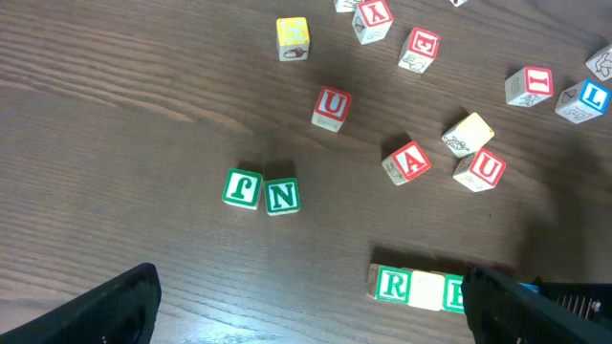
Question: For this image, determine the depth of the spot at pixel column 88, row 46. A rough figure will do.
Answer: 32 cm

Question: distance from camera to the spot at pixel column 49, row 324? A rough figure will do.
Answer: 6 cm

Question: I want to know how far the spot at pixel column 497, row 168 is from the camera. A rough figure will do.
Answer: 30 cm

Question: Of the two, the spot at pixel column 446, row 171 and the spot at pixel column 505, row 319, which is closest to the camera?
Answer: The spot at pixel column 505, row 319

Question: What's the straight distance from the spot at pixel column 497, row 168 over to the spot at pixel column 264, row 132? A rough figure will do.
Answer: 23 cm

Question: What is the depth value of the spot at pixel column 264, row 132? A rough figure will do.
Answer: 32 cm

